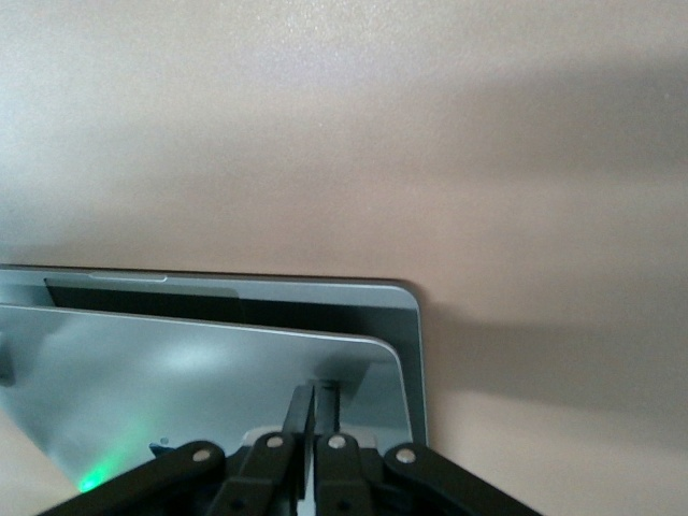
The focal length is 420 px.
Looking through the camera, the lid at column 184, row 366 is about 209 millimetres away.
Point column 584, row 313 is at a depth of 155 millimetres.
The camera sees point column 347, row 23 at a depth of 140 millimetres.
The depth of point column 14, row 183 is 227 millimetres.
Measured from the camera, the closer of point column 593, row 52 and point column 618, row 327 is point column 593, row 52.
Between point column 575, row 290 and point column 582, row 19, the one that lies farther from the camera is point column 575, row 290.
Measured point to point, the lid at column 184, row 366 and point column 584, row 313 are 182 millimetres apart.
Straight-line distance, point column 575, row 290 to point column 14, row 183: 282 millimetres.
